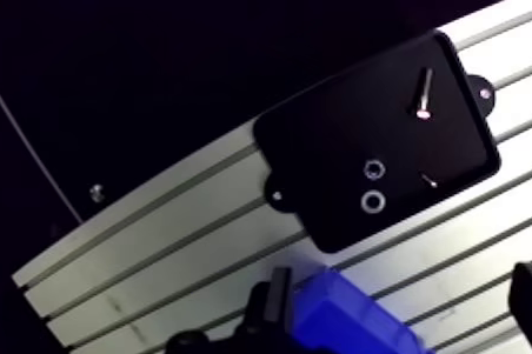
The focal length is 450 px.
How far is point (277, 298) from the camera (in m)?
0.143
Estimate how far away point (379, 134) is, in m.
0.413
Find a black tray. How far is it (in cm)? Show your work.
Pixel: (334, 142)
Edge pixels: (341, 71), (413, 214)
Size in the image = √((413 - 341)² + (214 - 71)²) = 160 px
Physical size ≈ 15.3 cm
Distance = focal length · physical size / size in the image = 450 · 15.3 / 160 = 43.0 cm
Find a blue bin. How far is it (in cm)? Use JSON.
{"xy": [352, 322], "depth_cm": 41.0}
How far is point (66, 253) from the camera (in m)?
0.466
